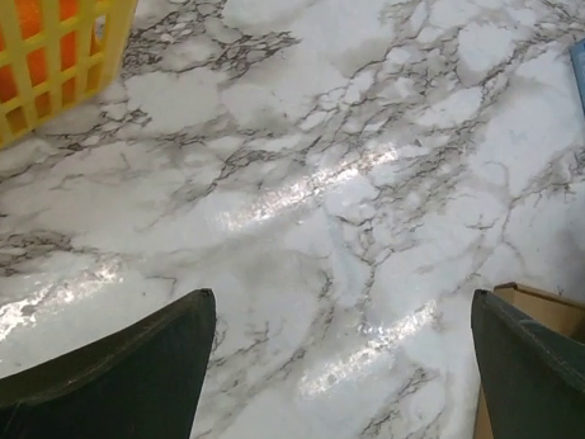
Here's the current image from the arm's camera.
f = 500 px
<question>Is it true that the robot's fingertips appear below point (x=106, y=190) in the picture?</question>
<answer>Yes.</answer>
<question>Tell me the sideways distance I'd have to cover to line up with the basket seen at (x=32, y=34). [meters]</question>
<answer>For the basket seen at (x=32, y=34): 0.118 meters to the left.</answer>
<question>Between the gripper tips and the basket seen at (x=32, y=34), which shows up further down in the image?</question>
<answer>The gripper tips are further down in the image.</answer>
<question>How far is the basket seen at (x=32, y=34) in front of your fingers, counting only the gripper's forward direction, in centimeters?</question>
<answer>Roughly 9.6 centimeters.</answer>
